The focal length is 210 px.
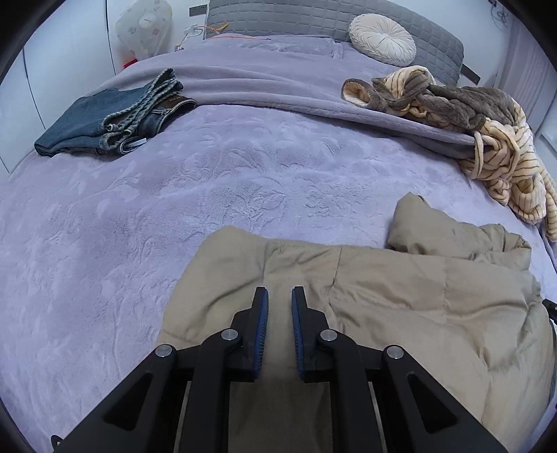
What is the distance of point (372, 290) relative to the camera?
130mm

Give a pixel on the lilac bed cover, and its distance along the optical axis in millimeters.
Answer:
(208, 174), 222 millimeters

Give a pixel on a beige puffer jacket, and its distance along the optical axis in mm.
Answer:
(400, 296), 122 mm

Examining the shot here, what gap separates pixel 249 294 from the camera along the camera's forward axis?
128 millimetres

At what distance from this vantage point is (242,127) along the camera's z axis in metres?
0.282

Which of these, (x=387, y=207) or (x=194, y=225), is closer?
(x=194, y=225)

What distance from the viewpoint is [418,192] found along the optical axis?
253 millimetres

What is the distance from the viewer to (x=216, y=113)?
1.011ft

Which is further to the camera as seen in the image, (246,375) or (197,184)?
(197,184)

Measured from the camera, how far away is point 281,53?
1.740ft

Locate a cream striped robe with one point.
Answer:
[504, 163]

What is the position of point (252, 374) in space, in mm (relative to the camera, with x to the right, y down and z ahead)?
(-9, 45, 61)

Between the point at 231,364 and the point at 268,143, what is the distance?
0.847 ft

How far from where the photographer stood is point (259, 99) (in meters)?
0.323

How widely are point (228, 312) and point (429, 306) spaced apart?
0.427ft

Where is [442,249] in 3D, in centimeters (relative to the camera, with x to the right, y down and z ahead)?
(13.2, 1.0, 13.9)

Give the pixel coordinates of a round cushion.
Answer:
(383, 35)

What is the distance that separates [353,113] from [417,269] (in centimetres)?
28.9

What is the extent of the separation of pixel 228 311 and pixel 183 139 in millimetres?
254

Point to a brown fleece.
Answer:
[452,101]

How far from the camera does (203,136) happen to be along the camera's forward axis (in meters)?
0.263

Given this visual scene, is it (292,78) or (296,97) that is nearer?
(296,97)
